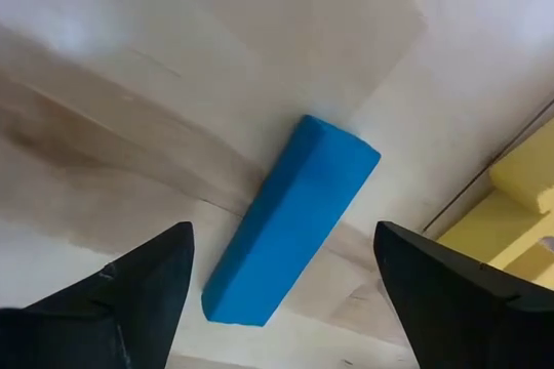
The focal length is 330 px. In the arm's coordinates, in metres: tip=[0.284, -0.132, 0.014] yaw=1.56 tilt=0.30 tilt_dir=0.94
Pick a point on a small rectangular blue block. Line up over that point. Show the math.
Small rectangular blue block: pixel (327, 162)
Going straight down, the gripper lands at: (282, 216)
Error right in the image ≈ 0.017 m
Error up in the image ≈ 0.019 m
Image right, in the arm's axes = (cos(yaw), sin(yaw)) = (cos(1.56), sin(1.56)) = (0.011, 1.000)
Image up, in the arm's axes = (-sin(yaw), cos(yaw)) = (-1.000, 0.011)
Move = error right × image right + error up × image up = 0.017 × (0.011, 1.000) + 0.019 × (-1.000, 0.011) = (-0.019, 0.017) m
Goal = tip + move = (0.284, -0.132) + (-0.019, 0.017) = (0.265, -0.115) m
Length of the move = √((-0.019)² + 0.017²) = 0.025 m
Lined up before moving (within 0.02 m)? 0.025 ≥ 0.02, so no
